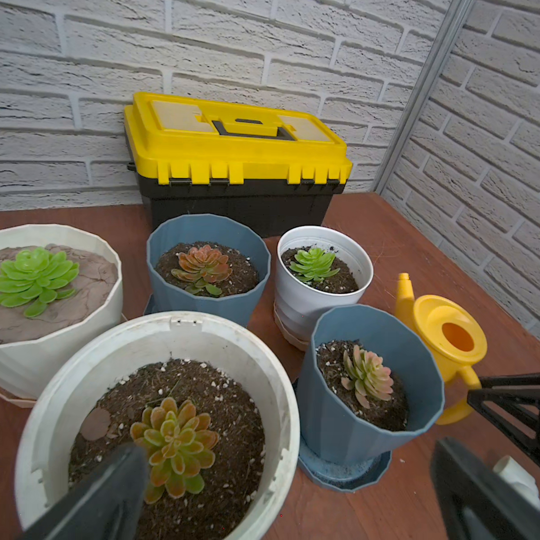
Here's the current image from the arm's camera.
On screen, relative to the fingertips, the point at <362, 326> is higher.
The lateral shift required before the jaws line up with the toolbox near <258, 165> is 5 cm left.
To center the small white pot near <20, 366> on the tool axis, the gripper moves 21 cm left and 8 cm down.
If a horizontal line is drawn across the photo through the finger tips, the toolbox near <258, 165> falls above it.
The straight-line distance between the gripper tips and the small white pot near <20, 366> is 26 cm.
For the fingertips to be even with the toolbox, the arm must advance 43 cm.
